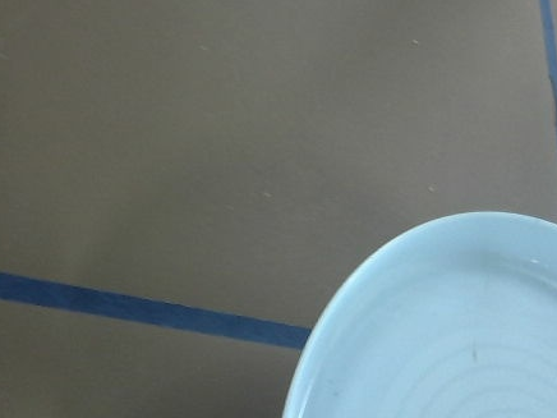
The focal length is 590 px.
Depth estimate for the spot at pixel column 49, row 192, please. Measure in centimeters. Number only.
23.3

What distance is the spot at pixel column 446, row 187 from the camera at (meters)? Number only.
0.327

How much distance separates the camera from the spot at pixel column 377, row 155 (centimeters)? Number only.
31.3

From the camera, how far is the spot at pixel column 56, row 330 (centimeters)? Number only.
21.7

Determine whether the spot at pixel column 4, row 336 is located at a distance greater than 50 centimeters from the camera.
No

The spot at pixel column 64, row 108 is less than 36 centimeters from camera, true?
Yes

